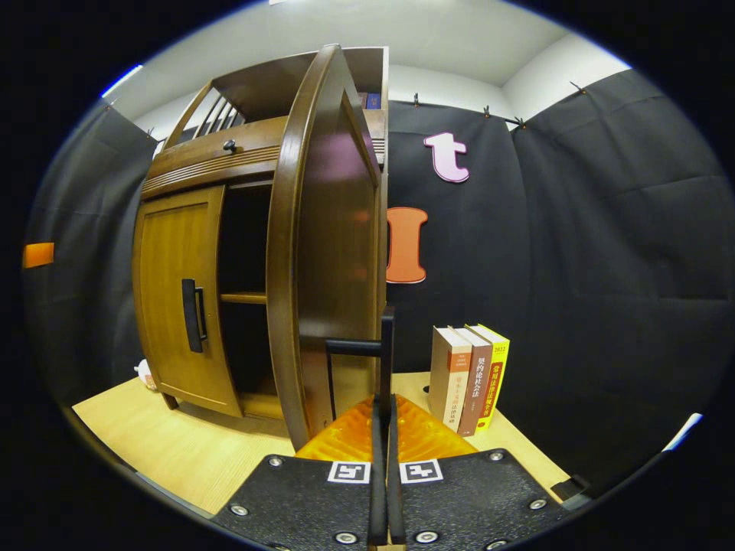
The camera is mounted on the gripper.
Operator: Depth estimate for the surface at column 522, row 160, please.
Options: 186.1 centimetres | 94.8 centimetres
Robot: 94.8 centimetres
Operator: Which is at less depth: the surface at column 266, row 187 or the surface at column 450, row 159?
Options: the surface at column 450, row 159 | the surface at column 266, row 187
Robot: the surface at column 266, row 187
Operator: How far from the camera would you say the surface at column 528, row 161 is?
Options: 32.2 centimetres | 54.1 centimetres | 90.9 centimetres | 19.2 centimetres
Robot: 90.9 centimetres
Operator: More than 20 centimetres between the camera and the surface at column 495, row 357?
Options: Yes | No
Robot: Yes
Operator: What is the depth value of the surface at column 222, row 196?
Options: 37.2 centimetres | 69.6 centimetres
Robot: 37.2 centimetres
